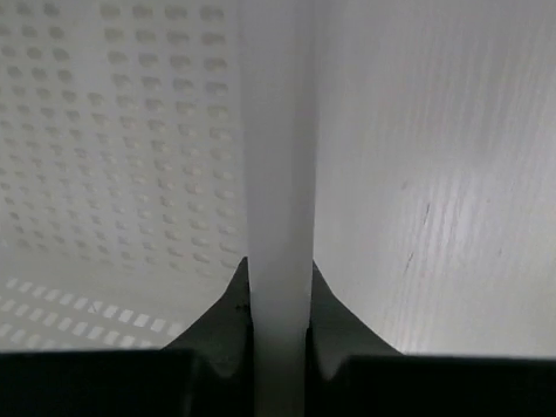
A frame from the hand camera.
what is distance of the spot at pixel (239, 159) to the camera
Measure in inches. approx. 8.1 inches
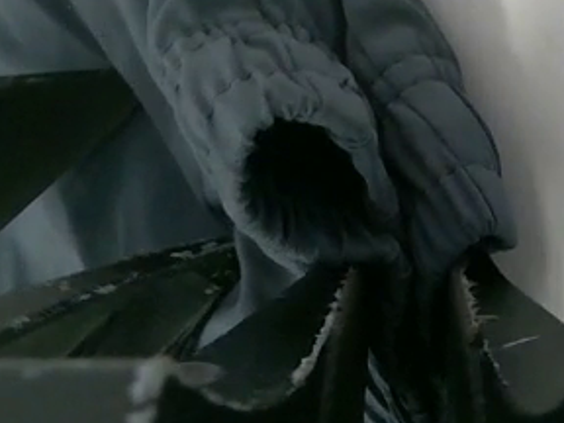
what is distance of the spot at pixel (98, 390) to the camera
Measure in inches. approx. 1.6 inches
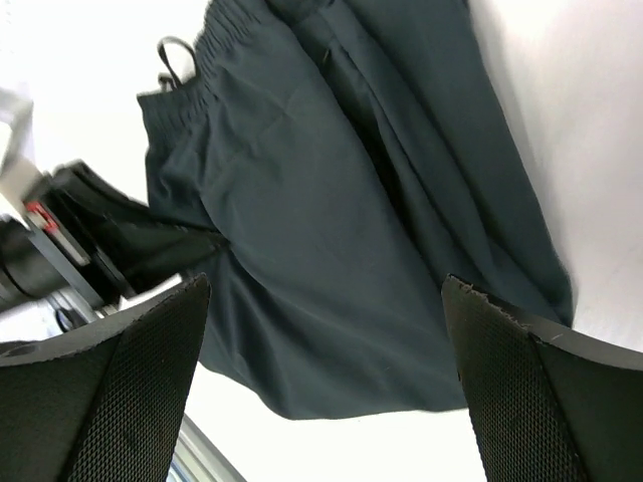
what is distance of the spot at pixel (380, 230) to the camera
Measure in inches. approx. 8.6 inches
